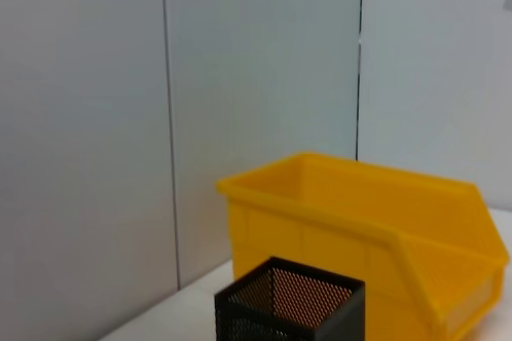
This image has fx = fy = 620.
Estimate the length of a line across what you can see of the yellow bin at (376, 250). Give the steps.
Real size: about 23.7 cm
Opposite edges: (229, 233), (502, 287)
Apparent size = sqrt((502 - 229)^2 + (287 - 233)^2) = 278 px
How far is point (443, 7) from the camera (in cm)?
82.5
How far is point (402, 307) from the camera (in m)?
0.47
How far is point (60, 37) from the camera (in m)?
0.49
